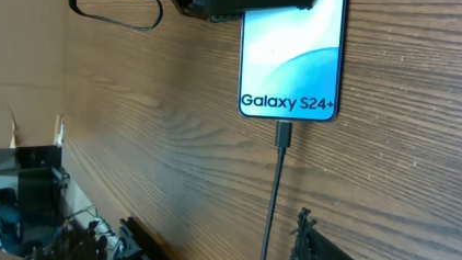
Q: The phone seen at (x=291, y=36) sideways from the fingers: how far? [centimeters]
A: 7.5 centimeters to the right
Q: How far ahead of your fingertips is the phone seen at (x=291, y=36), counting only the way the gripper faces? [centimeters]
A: 21.7 centimeters
